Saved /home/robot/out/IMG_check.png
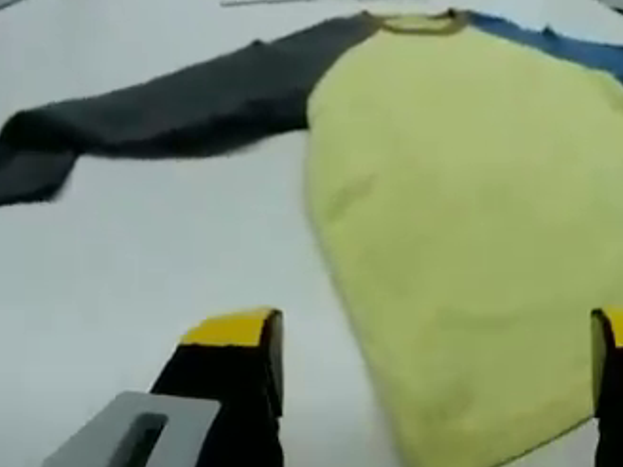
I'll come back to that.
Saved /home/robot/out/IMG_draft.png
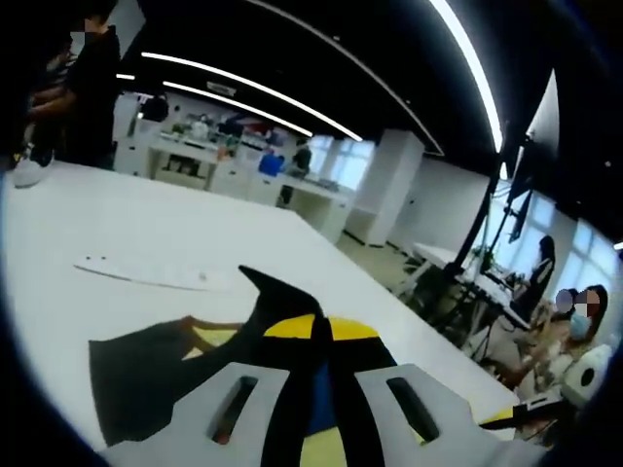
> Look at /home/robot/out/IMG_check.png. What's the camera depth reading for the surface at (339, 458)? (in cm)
About 15.3 cm.
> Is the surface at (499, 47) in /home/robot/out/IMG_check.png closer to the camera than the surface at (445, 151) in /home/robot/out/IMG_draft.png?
Yes.
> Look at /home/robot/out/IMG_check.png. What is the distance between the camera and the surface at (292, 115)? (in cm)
About 29.2 cm.
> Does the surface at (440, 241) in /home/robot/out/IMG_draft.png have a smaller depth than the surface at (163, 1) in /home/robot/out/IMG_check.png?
No.
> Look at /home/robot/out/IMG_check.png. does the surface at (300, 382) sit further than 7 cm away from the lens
Yes.
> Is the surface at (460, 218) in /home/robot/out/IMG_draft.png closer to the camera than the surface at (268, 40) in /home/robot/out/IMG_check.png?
No.
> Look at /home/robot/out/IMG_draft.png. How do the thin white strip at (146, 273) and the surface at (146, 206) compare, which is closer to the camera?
The thin white strip at (146, 273).
